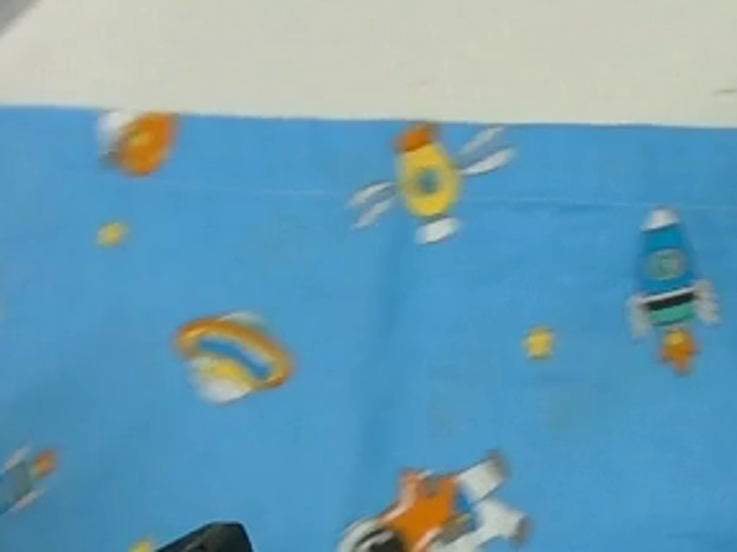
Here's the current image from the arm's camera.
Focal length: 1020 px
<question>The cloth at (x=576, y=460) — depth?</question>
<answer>Roughly 33.2 cm from the viewpoint.</answer>
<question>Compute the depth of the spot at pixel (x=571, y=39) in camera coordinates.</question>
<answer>About 37.2 cm.</answer>
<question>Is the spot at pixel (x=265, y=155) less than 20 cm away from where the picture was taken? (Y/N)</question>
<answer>N.</answer>
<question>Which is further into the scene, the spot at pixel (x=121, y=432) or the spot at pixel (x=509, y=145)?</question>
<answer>Looks like the spot at pixel (x=121, y=432).</answer>
